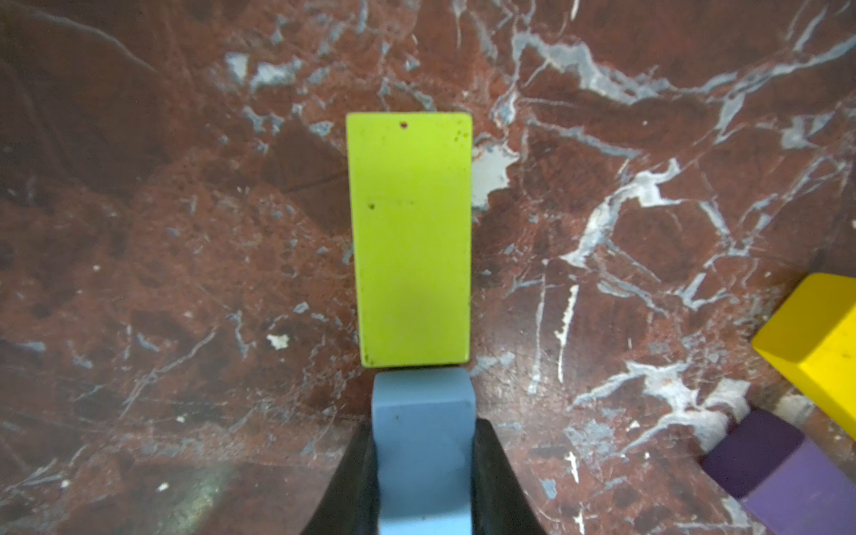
(1) distance from the purple block at (768, 465) to the lime green block at (408, 151)? No need to be exact.
Solution: roughly 146 mm
(2) Can you estimate how wide the lime green block at (408, 151) actually is? No need to be exact.
Solution: roughly 29 mm
(3) Determine whether the lime green block at (408, 151) or the purple block at (768, 465) is closer to the camera.
Solution: the lime green block
